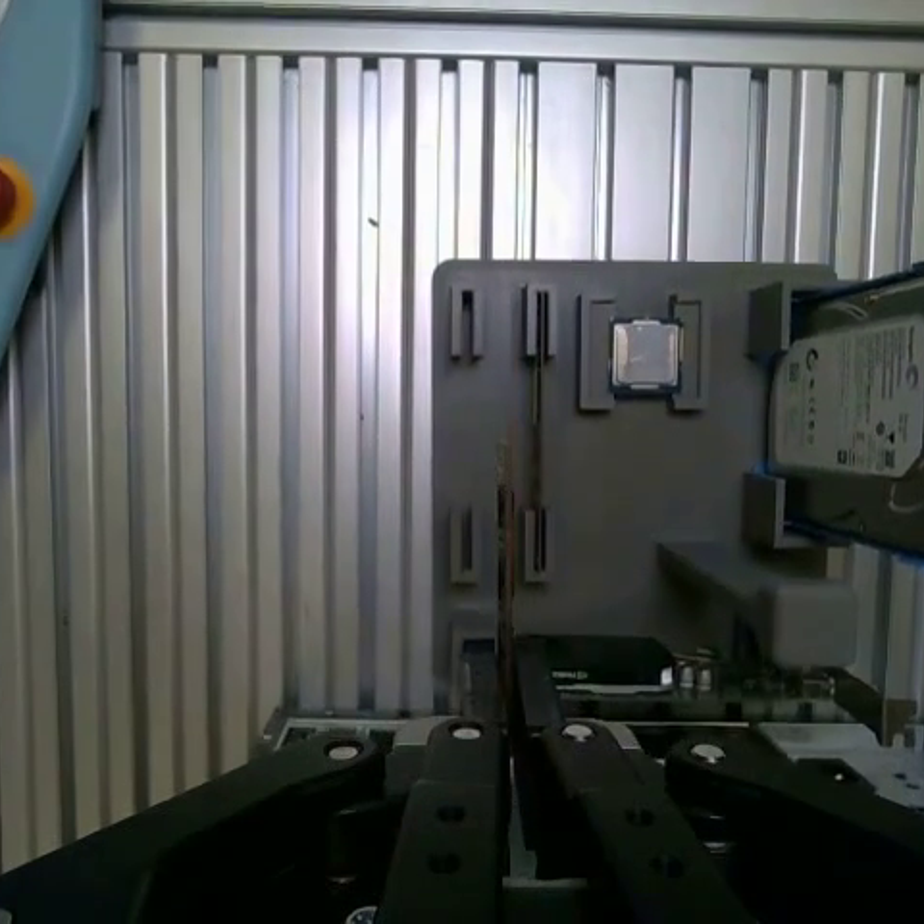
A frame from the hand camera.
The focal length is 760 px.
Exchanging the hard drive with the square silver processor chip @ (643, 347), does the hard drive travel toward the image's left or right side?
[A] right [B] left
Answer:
[B] left
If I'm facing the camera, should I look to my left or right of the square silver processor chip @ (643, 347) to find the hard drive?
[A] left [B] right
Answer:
[A] left
